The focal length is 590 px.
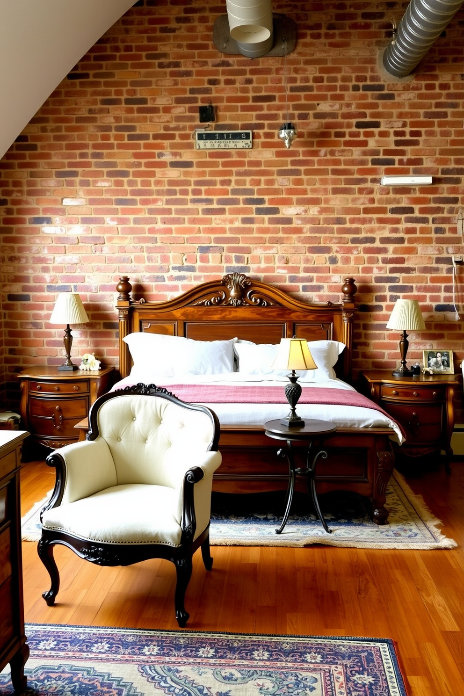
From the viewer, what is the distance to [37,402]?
16.2 feet

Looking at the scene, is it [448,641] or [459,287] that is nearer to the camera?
[448,641]

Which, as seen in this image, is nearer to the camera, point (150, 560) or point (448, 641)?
point (448, 641)

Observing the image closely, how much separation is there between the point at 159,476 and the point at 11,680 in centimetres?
116

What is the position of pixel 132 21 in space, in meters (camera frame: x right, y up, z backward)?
(-0.87, 2.86, -5.16)

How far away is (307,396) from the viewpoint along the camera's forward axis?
13.4 feet

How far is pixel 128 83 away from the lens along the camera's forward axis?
5215mm

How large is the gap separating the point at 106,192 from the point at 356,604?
402 cm

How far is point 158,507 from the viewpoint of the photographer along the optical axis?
2729 mm

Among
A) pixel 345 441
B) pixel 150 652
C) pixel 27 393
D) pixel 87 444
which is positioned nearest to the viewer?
pixel 150 652

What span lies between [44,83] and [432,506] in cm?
457

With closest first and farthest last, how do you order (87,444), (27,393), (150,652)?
(150,652) < (87,444) < (27,393)

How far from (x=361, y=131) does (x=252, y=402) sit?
2734 mm

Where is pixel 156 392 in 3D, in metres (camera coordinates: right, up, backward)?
(-0.41, -0.24, -3.20)

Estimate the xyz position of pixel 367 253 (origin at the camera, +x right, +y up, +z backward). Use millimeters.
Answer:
(1201, 833, -5223)

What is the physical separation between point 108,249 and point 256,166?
151cm

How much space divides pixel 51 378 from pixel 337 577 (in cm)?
290

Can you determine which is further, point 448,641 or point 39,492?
point 39,492

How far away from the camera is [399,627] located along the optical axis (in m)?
2.57

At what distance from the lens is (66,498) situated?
2.81 metres

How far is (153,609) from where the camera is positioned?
2713 mm

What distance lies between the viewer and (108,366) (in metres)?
5.40

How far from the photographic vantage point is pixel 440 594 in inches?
113
